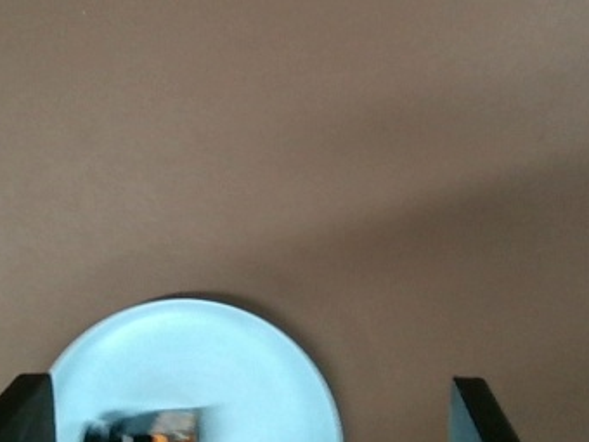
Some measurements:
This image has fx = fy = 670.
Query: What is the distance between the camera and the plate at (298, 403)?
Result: 41.6 cm.
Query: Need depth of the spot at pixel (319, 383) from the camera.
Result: 40.9 cm.
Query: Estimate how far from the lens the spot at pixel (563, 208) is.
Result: 42.0 cm.
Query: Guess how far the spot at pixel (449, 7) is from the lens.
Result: 40.7 cm.
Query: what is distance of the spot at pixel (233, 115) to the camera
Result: 40.9 cm.
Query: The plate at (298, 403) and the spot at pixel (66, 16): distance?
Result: 27.4 cm.
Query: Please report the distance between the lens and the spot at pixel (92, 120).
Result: 40.7 cm.
